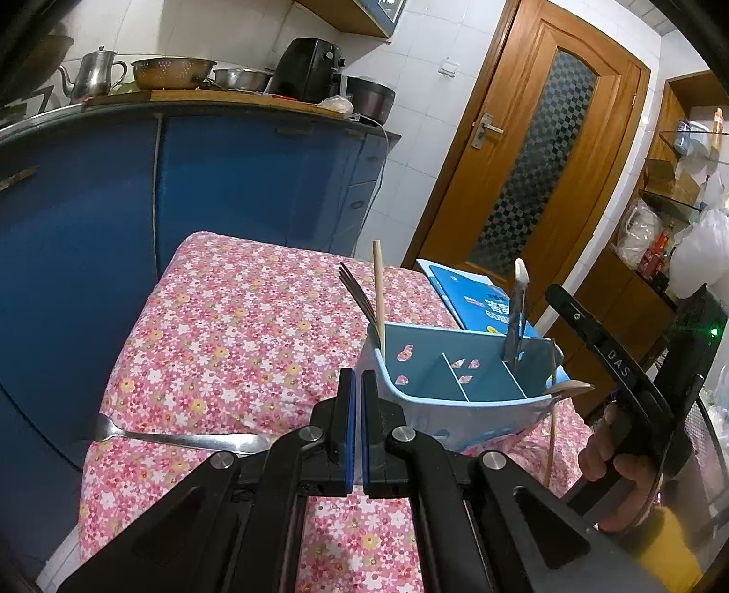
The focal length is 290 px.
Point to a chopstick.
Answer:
(378, 292)

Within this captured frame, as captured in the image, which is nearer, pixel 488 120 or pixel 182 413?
pixel 182 413

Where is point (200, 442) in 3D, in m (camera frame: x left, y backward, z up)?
(0.121, -0.167, -0.107)

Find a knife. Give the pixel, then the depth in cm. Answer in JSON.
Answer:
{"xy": [518, 311], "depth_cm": 20.1}

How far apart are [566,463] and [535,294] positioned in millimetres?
1365

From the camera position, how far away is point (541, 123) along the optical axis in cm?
97.8

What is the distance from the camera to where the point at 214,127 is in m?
0.391

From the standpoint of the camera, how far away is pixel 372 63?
3.779ft

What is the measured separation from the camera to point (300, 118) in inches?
23.59

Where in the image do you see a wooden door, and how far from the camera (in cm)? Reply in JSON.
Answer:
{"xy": [541, 156], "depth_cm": 106.1}

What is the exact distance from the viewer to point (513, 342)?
20.9 cm

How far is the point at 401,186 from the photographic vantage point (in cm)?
143.8

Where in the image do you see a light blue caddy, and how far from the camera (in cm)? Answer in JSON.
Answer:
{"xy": [475, 414], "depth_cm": 14.2}

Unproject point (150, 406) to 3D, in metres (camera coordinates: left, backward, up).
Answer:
(0.168, -0.167, -0.085)

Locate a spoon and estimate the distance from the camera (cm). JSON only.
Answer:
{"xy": [176, 439], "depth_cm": 16.0}

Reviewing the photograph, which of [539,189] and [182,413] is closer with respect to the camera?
[182,413]

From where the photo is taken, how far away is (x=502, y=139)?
1065 mm

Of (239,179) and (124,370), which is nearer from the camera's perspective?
(124,370)

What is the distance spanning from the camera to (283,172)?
677 millimetres

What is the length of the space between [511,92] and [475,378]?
1.348 meters

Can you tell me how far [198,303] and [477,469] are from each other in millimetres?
296

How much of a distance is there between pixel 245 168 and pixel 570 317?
614 mm

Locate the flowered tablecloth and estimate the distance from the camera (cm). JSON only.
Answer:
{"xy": [232, 329], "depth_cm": 26.3}
